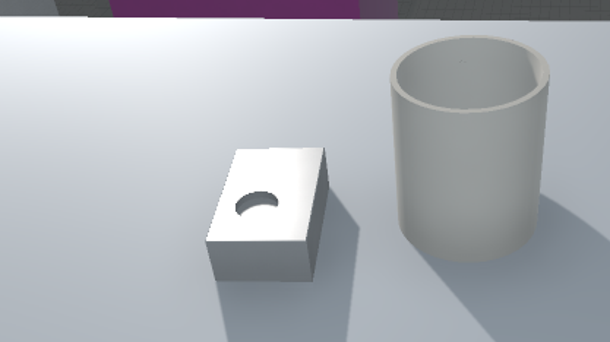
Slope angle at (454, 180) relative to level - 90°
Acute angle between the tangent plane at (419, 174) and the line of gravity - 0°
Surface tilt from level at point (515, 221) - 90°
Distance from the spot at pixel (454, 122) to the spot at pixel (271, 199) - 12 centimeters
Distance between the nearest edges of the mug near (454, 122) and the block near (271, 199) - 4 centimeters
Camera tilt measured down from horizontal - 36°
